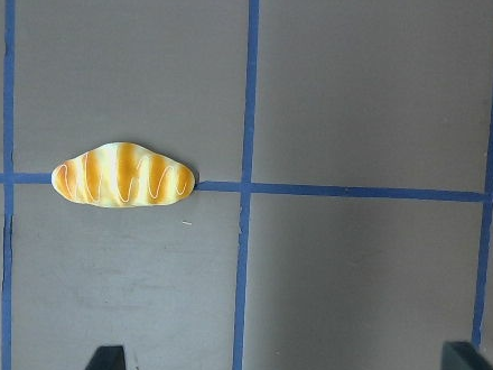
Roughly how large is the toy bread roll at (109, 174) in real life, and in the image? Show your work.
True size ≈ 13.0 cm
Edges: (52, 174), (194, 174)
Size in the image = 194 − 52 = 142 px
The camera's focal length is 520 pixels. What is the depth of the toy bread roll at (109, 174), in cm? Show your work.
Depth = focal length × true size / size in the image = 520 × 13.0 / 142 = 47.6 cm
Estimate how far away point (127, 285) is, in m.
0.51
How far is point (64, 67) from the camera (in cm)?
49.4
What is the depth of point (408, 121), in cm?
48.9
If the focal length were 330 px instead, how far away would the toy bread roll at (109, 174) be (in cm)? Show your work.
Depth = focal length × true size / size in the image = 330 × 13.0 / 142 = 30.2 cm
